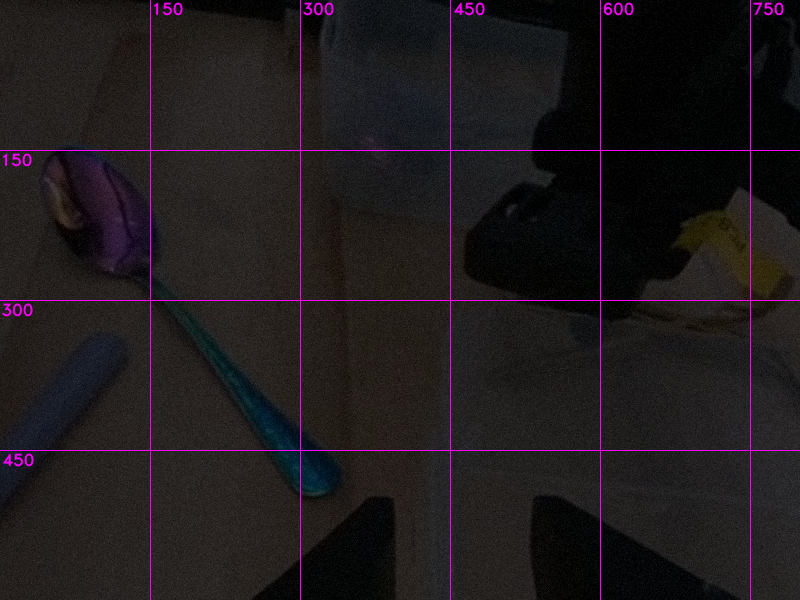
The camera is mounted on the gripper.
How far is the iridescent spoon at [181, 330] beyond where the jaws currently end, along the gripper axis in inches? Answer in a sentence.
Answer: The forward distance from the fingertips along the tool axis to the iridescent spoon at [181, 330] is 7.8 inches.
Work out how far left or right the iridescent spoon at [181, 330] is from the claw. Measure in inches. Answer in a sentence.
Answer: The off-center distance of the iridescent spoon at [181, 330] from the gripper centerline is 4.2 inches to the left.
